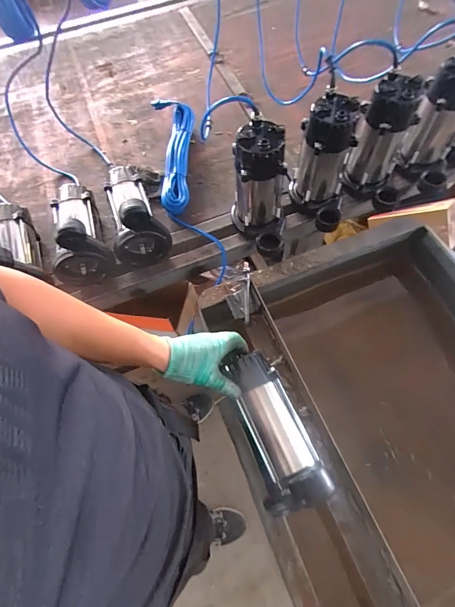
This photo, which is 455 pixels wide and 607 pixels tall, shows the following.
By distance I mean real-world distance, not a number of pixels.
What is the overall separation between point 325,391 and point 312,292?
23.6 cm

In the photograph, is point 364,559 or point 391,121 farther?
point 391,121

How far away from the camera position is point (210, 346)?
19.72 inches

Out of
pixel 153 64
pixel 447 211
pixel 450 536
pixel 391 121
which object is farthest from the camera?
pixel 447 211

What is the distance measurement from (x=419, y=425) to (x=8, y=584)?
78.2 cm

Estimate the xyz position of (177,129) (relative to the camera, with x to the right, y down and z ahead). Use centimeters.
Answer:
(-13.0, -44.8, 85.1)

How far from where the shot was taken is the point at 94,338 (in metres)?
0.432

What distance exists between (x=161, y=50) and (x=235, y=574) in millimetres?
1755

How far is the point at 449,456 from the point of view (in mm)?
706

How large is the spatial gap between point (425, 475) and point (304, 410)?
1.108 ft

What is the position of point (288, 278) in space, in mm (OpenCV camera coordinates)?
(132, -53, 718)

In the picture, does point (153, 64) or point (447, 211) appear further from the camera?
point (447, 211)

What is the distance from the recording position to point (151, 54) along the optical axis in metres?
1.037

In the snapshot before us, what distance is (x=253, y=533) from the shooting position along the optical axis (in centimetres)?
120.4

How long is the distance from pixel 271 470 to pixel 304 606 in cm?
21.2

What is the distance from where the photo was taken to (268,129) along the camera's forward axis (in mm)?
569

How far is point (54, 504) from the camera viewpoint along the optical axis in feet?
0.716

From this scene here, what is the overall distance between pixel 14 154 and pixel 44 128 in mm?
121

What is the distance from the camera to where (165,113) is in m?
0.909

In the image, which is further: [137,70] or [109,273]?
[137,70]

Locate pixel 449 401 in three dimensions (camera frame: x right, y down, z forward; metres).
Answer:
(0.480, 0.212, 0.716)

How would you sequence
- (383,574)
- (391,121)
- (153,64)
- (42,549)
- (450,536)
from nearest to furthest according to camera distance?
(42,549)
(383,574)
(391,121)
(450,536)
(153,64)

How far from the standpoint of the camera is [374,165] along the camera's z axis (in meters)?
0.723
